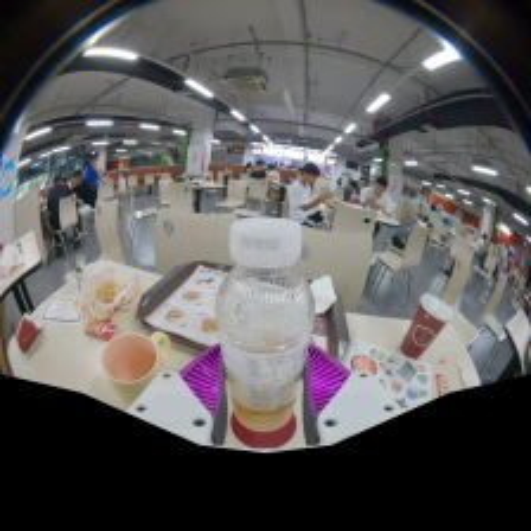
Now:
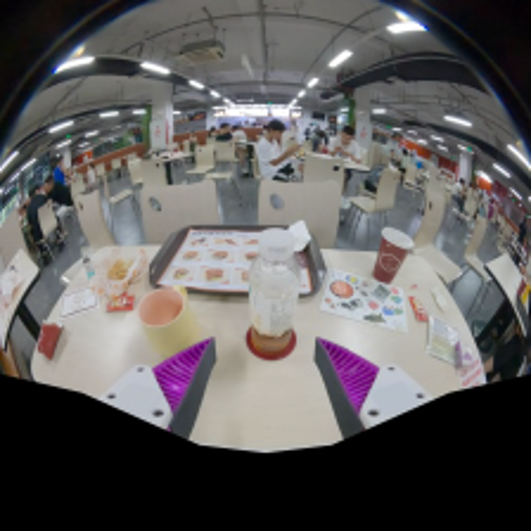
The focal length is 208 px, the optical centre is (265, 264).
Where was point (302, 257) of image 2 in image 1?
[322, 320]
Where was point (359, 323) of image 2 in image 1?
[378, 410]
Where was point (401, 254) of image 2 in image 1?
[438, 327]
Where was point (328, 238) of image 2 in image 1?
[352, 298]
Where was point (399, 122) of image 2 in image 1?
[429, 175]
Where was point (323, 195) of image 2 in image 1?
[354, 248]
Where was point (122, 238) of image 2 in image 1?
[139, 255]
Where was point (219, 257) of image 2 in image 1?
hidden
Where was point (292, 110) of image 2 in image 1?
[328, 156]
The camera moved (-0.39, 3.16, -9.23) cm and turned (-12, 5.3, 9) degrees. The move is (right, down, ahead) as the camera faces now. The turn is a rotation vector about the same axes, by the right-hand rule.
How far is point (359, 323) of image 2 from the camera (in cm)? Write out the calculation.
Match in image 1: (378, 410)
Lens distortion: too large to triangulate
Estimated depth ≈ 38.1 cm
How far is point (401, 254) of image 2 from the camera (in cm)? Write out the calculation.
Match in image 1: (438, 327)
Lens distortion: too large to triangulate
Estimated depth ≈ 41.0 cm
